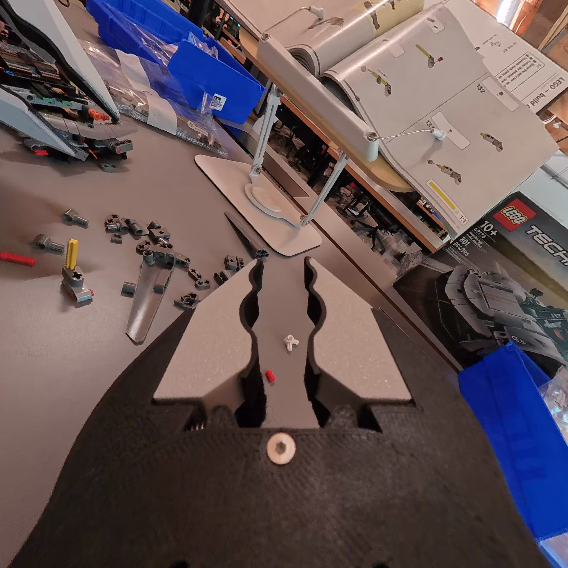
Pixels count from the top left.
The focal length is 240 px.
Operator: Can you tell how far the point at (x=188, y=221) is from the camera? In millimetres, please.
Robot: It's roughly 275 mm from the lens.
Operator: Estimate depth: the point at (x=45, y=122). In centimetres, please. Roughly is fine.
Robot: Its depth is about 13 cm.
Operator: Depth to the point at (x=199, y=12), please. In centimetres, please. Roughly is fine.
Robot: About 80 cm from the camera.
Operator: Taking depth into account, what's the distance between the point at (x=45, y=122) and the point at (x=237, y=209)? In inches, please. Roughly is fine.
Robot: About 9 in apart.
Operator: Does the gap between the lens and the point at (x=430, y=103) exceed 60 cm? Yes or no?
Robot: no
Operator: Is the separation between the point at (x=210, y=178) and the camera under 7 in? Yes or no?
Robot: no
